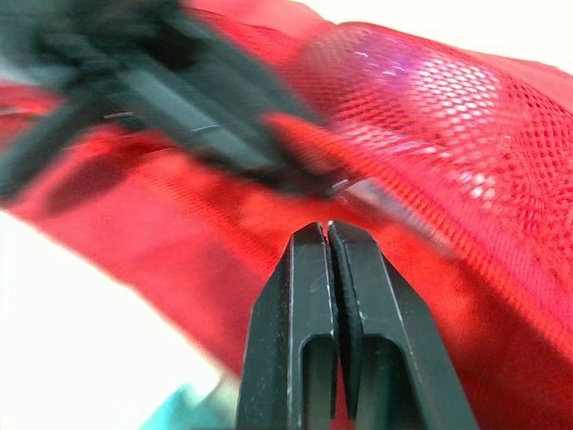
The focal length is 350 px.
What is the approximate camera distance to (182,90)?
10.4cm

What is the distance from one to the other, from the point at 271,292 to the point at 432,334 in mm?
30

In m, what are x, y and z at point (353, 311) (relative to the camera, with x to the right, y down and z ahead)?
(0.012, 0.017, 0.063)

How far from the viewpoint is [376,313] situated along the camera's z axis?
61 mm

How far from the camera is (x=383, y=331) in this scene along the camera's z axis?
0.059 meters

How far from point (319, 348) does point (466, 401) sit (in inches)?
0.90

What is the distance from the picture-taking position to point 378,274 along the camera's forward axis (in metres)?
0.068

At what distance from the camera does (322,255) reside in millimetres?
70

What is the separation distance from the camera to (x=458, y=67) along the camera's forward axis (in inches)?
5.16

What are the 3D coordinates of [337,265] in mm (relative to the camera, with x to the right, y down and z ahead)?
(10, 10, 74)

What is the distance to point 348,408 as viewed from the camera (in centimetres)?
6.3

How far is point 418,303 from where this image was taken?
0.064m

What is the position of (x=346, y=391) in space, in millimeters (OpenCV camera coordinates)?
(11, 31, 63)

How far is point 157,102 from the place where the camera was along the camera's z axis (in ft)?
0.331
